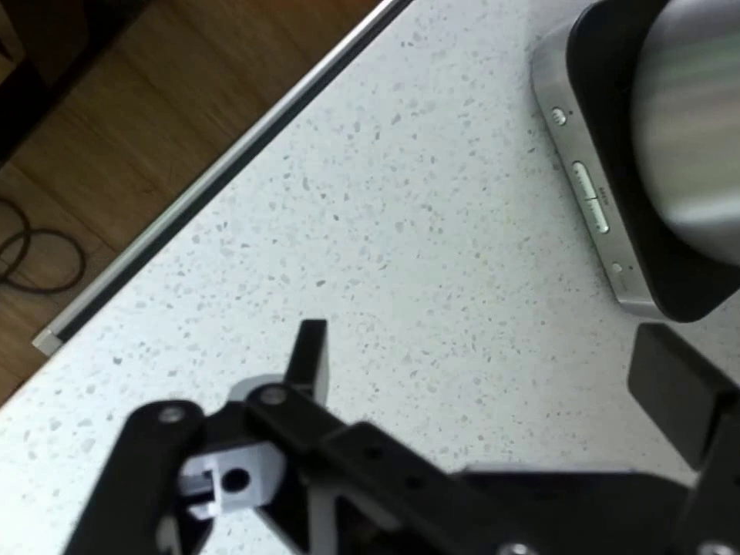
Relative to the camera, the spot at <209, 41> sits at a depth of 109.4 cm.
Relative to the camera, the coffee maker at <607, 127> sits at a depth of 27.4 cm.
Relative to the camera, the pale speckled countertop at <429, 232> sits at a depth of 28.1 cm.
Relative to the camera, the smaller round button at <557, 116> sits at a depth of 28.4 cm.
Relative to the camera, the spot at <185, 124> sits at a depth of 108.9 cm.
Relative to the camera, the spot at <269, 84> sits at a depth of 114.2 cm.
